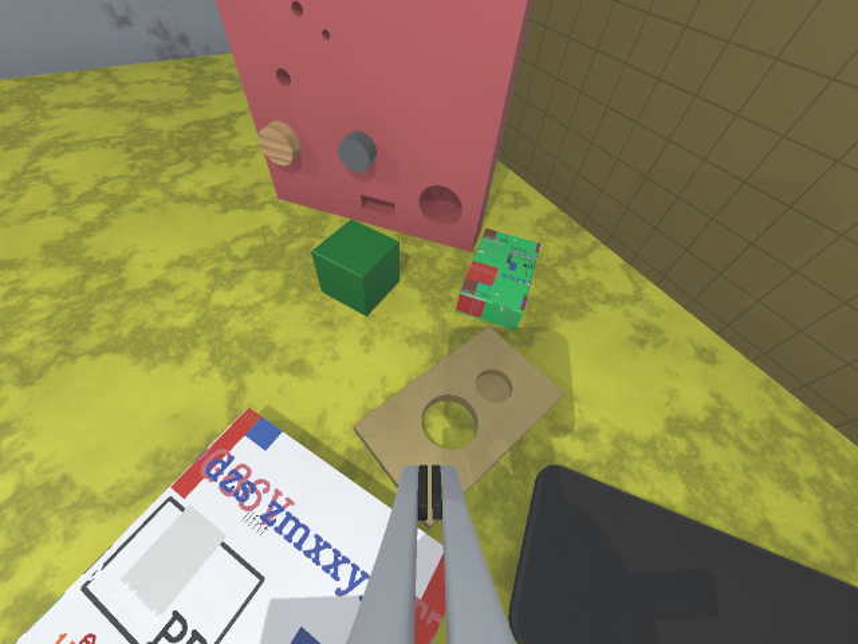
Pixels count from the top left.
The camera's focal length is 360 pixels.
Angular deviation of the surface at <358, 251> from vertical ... 90°
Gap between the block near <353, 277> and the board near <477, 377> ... 2 inches
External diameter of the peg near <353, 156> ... 1 inch
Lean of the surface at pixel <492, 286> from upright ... 90°
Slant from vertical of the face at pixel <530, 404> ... 90°
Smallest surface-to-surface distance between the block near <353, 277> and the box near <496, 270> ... 2 inches
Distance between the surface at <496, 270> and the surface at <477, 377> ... 3 inches
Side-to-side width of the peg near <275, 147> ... 1 inch
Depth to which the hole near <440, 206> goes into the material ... 1 inch
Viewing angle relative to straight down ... 37°
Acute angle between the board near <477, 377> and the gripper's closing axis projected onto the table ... 41°
